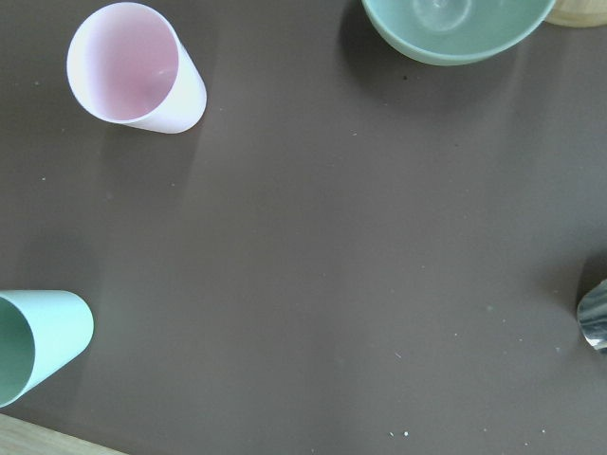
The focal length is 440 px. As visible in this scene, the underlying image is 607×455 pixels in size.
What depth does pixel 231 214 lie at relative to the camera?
13.95 inches

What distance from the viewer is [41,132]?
1.217 feet

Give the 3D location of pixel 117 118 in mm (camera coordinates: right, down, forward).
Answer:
(-127, -73, 296)

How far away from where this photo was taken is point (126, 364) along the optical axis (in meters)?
0.362

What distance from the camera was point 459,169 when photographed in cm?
33.7

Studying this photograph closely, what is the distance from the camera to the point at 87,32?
0.283 meters

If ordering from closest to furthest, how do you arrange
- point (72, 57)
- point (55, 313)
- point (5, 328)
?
point (72, 57), point (55, 313), point (5, 328)

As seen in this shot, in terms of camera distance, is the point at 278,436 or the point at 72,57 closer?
the point at 72,57

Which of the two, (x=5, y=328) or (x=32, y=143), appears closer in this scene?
(x=5, y=328)

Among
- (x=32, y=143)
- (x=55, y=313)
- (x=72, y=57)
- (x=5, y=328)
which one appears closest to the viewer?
(x=72, y=57)

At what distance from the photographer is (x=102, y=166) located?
36.5cm

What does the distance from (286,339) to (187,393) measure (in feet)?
0.308

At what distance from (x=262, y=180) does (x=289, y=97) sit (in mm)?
70

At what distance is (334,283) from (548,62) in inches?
9.24

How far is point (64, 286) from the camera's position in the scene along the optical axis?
14.50 inches

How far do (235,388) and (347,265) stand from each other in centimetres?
13.4

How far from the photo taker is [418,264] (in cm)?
34.0

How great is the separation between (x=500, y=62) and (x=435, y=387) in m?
0.254

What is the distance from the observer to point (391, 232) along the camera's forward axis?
0.342m

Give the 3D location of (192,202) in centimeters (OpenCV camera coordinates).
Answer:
(-9.2, -1.9, 35.8)

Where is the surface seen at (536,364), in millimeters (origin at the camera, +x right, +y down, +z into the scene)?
(175, 105, 331)

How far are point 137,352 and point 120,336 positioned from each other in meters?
0.019

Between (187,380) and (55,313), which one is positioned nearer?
(55,313)
